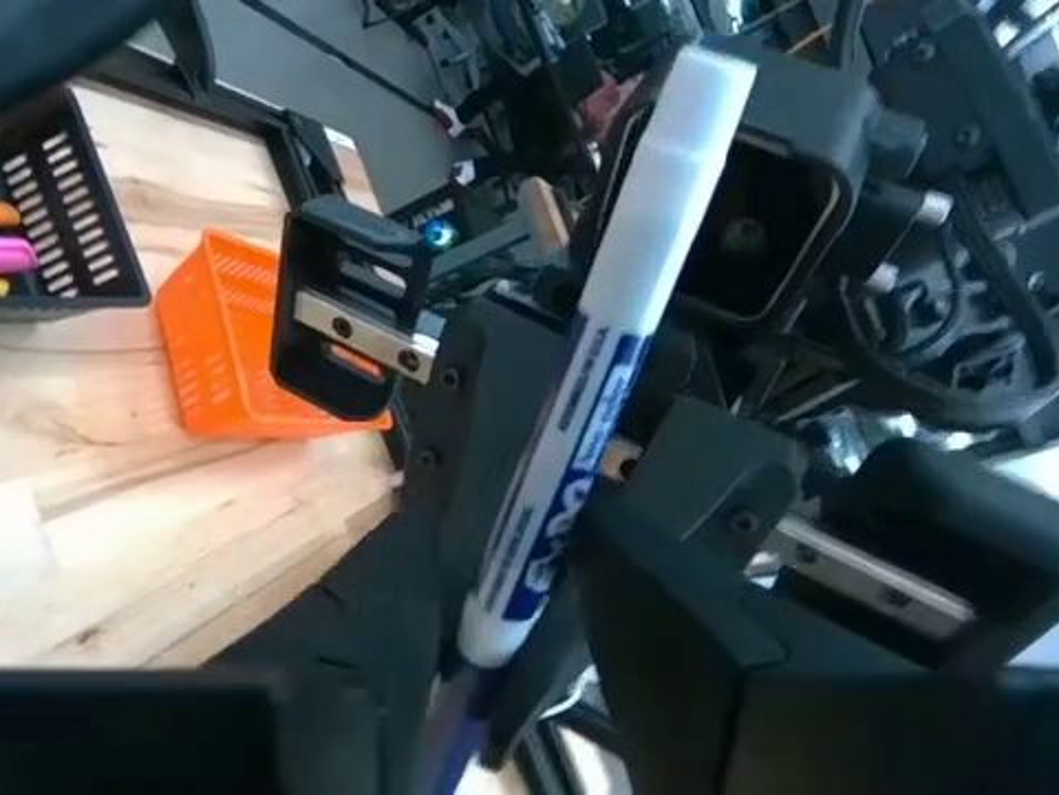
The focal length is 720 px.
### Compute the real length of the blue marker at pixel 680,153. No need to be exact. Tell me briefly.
Along its longest axis, the blue marker at pixel 680,153 measures 9 cm.

